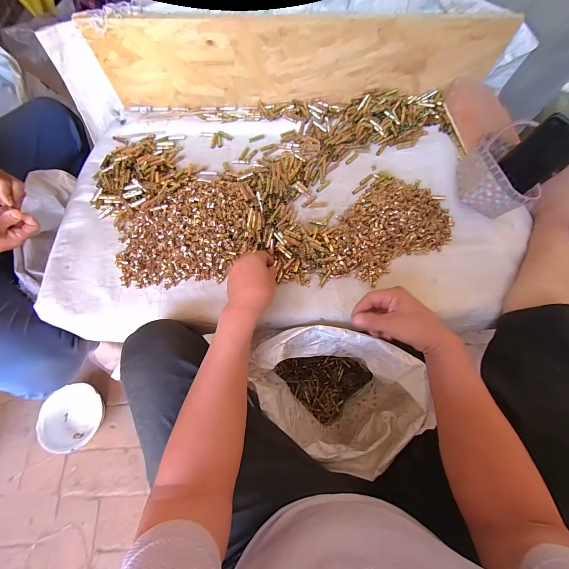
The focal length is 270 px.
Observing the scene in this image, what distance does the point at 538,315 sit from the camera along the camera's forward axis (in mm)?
422

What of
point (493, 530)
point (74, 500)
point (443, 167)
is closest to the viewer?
point (493, 530)

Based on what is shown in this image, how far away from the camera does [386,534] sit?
0.296m

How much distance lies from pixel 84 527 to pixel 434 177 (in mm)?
1249

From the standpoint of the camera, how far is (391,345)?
1.580ft

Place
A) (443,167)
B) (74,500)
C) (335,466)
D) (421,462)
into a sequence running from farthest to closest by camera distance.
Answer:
1. (74,500)
2. (443,167)
3. (335,466)
4. (421,462)

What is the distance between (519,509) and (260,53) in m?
0.872

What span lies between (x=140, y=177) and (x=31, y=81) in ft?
1.993

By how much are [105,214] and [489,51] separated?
92.0cm

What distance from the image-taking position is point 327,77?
65.3cm

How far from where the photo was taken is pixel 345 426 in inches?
27.23

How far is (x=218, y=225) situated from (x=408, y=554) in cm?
52.5

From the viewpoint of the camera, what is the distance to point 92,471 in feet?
2.535

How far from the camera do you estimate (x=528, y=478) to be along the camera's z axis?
1.029ft

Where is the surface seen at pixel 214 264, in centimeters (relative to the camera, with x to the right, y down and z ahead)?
(-13.5, -4.0, 53.5)

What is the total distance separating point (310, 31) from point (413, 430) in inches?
31.27

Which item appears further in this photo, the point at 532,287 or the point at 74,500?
the point at 74,500

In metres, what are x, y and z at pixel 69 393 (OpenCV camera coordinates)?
(-0.627, 0.317, 0.804)

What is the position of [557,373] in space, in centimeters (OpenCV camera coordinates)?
(37.2, 12.0, 37.4)

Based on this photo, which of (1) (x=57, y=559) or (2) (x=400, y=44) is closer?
(2) (x=400, y=44)

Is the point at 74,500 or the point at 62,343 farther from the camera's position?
the point at 74,500

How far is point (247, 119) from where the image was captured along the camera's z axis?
0.709 m

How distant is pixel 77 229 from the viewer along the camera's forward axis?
59.3 centimetres
